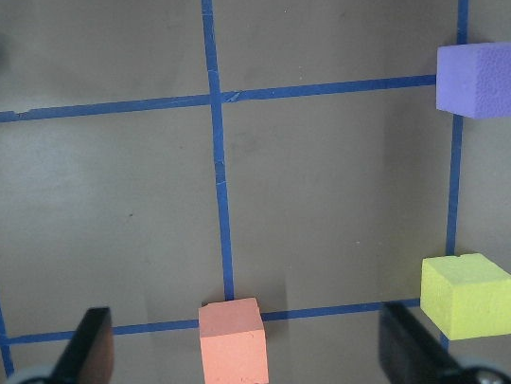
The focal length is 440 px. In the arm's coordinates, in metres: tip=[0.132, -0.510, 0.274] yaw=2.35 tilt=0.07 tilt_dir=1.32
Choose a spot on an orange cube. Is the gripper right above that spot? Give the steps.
Orange cube: at (232, 331)
Where the gripper would land: (213, 168)
Offset right in the picture ≈ 0.012 m
Offset up in the picture ≈ -0.148 m
Picture right, in the arm's axes = (cos(yaw), sin(yaw)) = (cos(2.35), sin(2.35)) = (-0.703, 0.711)
Picture up, in the arm's axes = (-sin(yaw), cos(yaw)) = (-0.711, -0.703)
Move = offset right × picture right + offset up × picture up = 0.012 × (-0.703, 0.711) + (-0.148) × (-0.711, -0.703) = (0.097, 0.113) m
Goal = tip + move = (0.132, -0.510) + (0.097, 0.113) = (0.229, -0.397) m
Distance to move = √(0.097² + 0.113²) = 0.149 m
Lined up (within 0.02 m)? 0.149 ≥ 0.02, so no
